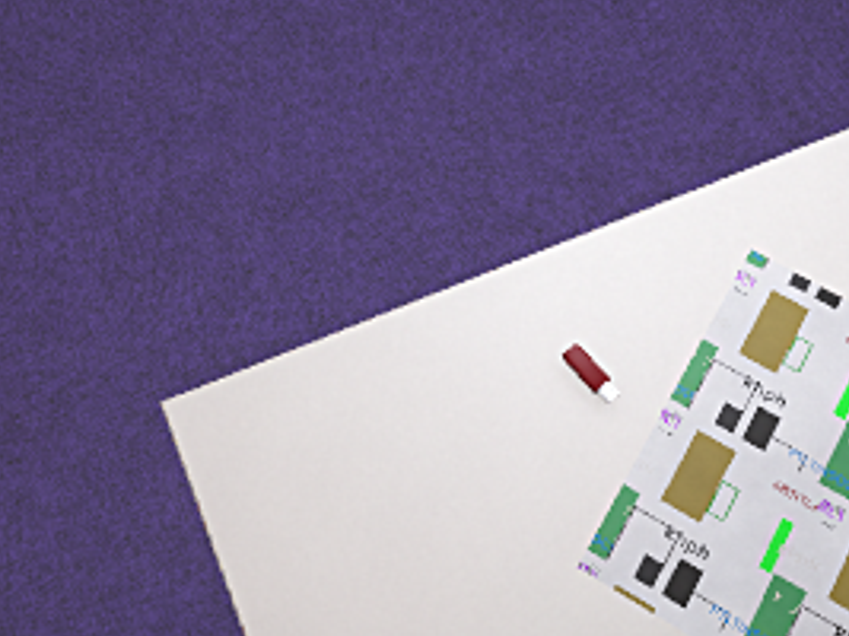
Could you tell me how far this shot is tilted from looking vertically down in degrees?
20
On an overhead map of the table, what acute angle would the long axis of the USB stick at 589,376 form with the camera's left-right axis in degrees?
50
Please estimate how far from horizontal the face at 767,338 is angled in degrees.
0
